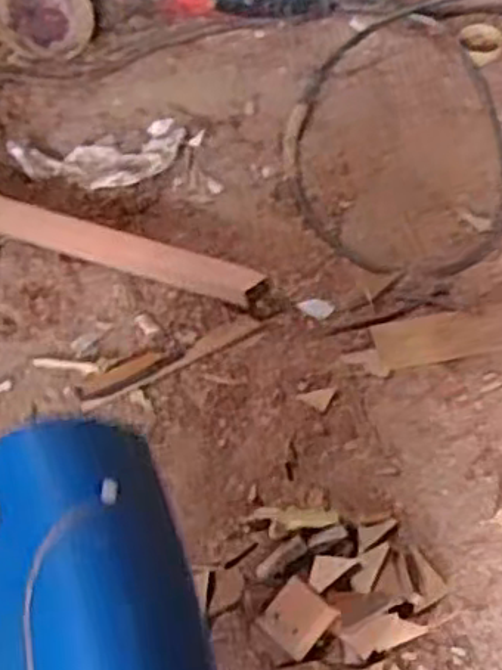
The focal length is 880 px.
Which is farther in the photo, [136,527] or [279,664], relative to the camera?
[279,664]

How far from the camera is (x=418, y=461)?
0.557 meters

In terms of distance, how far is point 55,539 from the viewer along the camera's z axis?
0.137 meters

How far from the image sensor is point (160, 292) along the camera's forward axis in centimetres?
63.1

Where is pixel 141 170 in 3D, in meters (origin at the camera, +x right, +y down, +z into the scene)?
(-0.085, -0.126, 0.695)

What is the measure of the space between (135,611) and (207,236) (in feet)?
1.791

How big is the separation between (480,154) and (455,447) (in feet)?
0.848

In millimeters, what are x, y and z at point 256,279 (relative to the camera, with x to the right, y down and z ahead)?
(3, -36, 593)

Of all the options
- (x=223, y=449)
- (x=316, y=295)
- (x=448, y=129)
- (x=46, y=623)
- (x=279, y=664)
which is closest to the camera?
(x=46, y=623)

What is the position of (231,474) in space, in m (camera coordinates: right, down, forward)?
(-0.013, 0.089, 0.553)

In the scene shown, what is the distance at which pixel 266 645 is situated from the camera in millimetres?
480

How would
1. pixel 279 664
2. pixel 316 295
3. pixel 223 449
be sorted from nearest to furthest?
1. pixel 279 664
2. pixel 223 449
3. pixel 316 295

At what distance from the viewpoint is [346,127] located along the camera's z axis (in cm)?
72.0

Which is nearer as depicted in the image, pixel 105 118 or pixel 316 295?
pixel 316 295

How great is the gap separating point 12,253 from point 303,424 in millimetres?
260

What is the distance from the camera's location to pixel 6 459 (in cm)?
14.9

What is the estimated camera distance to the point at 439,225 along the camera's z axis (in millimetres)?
666

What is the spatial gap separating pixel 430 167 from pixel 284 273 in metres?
0.154

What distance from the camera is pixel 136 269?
63.1 cm

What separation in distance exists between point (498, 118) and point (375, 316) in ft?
0.713

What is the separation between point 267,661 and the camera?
47.7 cm

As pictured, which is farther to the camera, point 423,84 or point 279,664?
point 423,84

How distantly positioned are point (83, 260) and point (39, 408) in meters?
0.120
